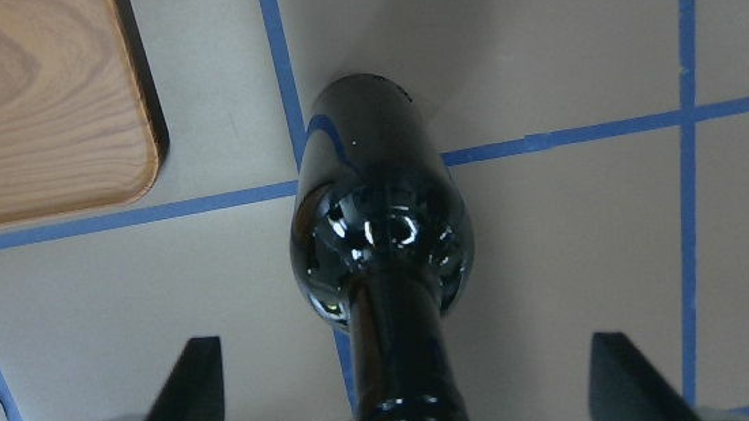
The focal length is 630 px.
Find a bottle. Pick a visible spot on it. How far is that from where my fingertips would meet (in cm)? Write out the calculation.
Where the fingertips would meet: at (402, 353), depth ≈ 16.0 cm
Bottle: at (381, 240), depth ≈ 21.6 cm
Forward = object depth − fingertip depth = 21.6 − 16.0 = 5.6 cm
Right of the fingertips ≈ -0.3 cm
Down from the fingertips ≈ -1.8 cm
Straight-line distance = √(forward² + right² + down²) = √(5.6² + (-0.3)² + (-1.8)²) = 5.9 cm
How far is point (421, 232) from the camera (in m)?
0.219
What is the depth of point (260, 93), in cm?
37.7
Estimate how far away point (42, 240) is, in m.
0.403
